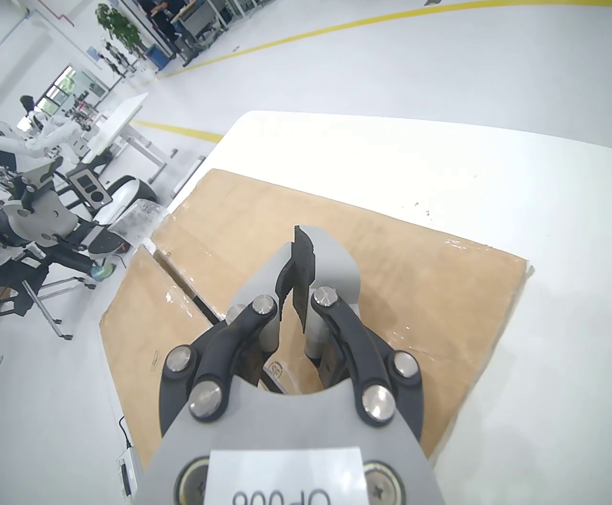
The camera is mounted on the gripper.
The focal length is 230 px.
sensor-to-point at <68, 53> distance:
13 feet.
farther item, the point at <151, 194> vs the point at <121, 79>:
The point at <121, 79>.
the point at <312, 57> observed depth:
6 feet.
camera distance the point at <60, 94> minus the point at <380, 289>:
13 feet.
